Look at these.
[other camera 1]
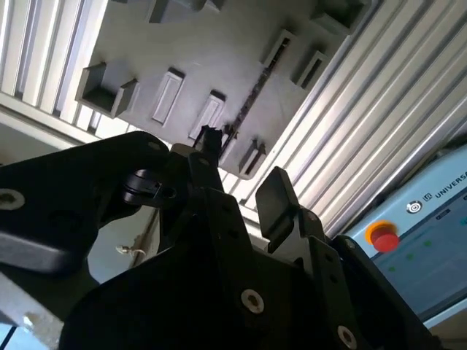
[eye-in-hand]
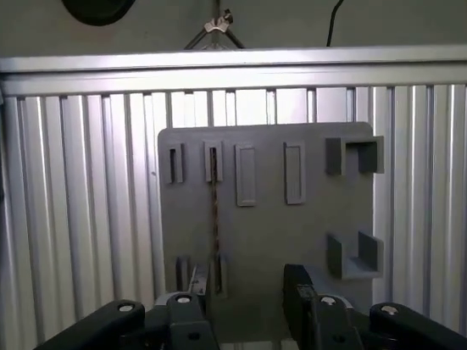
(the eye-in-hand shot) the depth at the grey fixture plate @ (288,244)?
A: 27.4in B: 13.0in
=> B
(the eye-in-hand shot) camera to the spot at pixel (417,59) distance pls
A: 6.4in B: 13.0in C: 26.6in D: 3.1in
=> B
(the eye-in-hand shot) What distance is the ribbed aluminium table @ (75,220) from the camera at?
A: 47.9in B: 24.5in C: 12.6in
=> C
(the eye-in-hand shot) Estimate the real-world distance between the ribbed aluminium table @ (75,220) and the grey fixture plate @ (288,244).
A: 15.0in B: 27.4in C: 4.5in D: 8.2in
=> D
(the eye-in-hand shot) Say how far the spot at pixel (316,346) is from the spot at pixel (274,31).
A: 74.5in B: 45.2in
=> B
